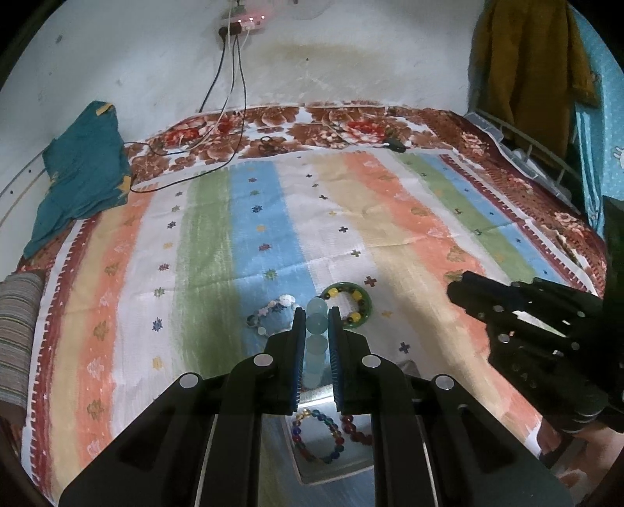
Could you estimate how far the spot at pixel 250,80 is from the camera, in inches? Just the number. 27.1
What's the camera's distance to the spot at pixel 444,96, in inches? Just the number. 34.6
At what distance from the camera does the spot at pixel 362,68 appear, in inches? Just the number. 29.1
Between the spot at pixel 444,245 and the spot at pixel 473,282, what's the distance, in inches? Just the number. 11.9
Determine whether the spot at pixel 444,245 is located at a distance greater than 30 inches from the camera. No
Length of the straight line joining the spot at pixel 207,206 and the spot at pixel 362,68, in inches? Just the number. 32.6
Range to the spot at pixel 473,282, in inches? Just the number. 5.9
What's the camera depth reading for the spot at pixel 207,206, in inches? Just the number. 18.6
